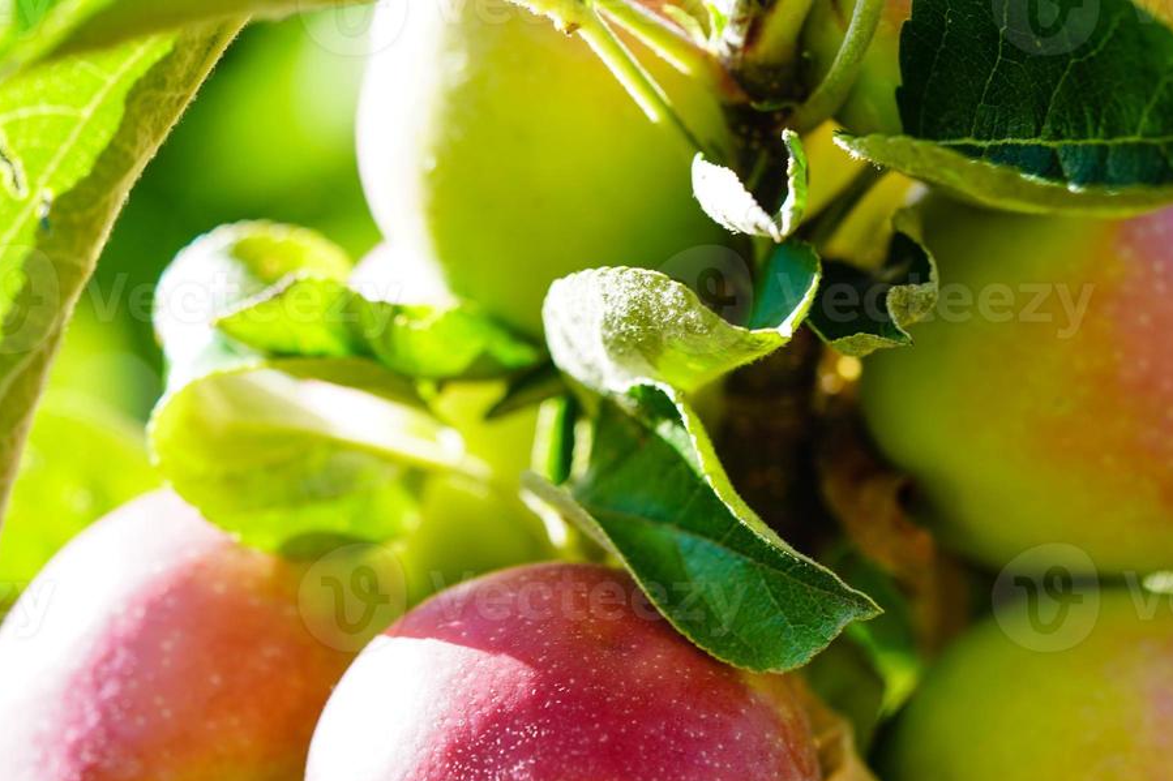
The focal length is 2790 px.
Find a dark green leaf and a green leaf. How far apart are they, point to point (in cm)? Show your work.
Dark green leaf: pixel (702, 541), depth ≈ 33.3 cm
Green leaf: pixel (1, 299), depth ≈ 31.1 cm
Difference in the image plane ≈ 8.2 cm
Depth difference = 33.3 - 31.1 = 2.2 cm
Distance = sqrt(difference in the image plane^2 + depth difference^2) = sqrt(8.2^2 + 2.2^2) = 8.5 cm
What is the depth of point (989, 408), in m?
0.374
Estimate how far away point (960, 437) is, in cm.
37.6
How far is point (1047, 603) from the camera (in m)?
0.401
